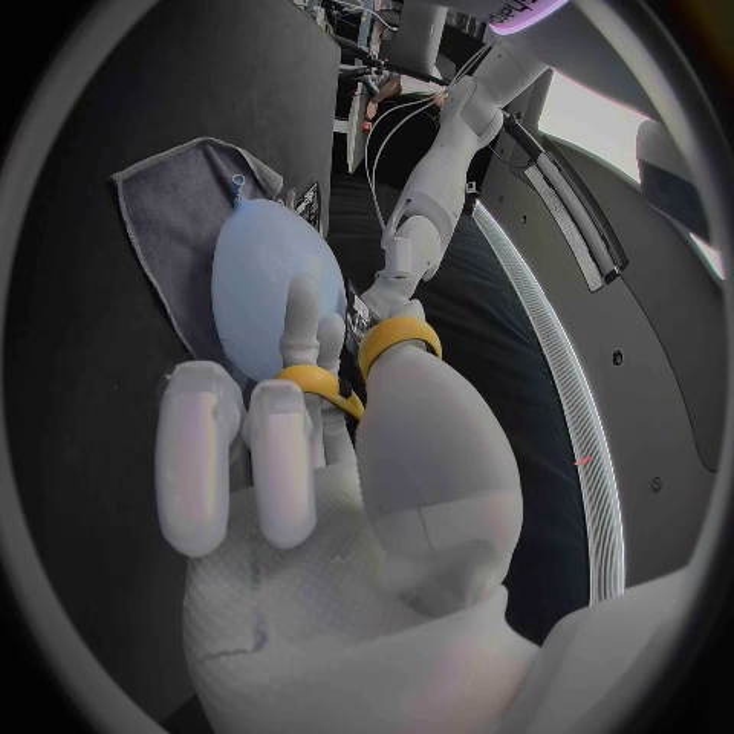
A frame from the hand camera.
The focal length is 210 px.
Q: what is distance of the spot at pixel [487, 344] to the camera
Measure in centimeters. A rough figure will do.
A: 113
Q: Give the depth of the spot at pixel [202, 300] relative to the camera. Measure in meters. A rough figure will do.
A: 0.20
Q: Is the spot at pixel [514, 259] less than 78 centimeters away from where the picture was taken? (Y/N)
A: N
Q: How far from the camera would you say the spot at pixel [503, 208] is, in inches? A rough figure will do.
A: 67
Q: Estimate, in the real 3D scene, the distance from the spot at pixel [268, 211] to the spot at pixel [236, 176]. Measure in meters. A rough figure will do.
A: 0.05
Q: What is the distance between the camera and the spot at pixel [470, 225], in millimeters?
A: 2090
